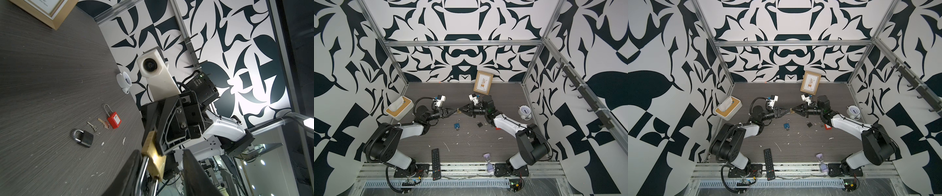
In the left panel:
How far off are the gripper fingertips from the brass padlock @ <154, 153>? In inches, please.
0.3 inches.
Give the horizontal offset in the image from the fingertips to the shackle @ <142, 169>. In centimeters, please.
Left 1.3 centimeters.
